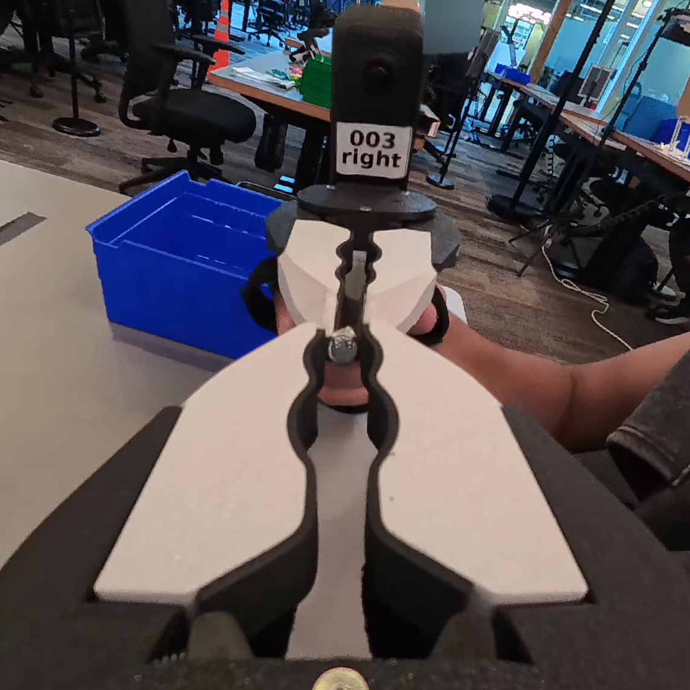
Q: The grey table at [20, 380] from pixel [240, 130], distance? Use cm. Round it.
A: 204 centimeters
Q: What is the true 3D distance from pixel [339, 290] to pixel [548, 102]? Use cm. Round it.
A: 466 centimeters
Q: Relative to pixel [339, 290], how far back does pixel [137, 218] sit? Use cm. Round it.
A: 35 centimeters
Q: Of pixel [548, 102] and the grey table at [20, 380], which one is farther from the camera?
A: pixel [548, 102]
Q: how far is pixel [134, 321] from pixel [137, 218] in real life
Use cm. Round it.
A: 11 centimeters
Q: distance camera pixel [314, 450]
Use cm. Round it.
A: 43 centimeters
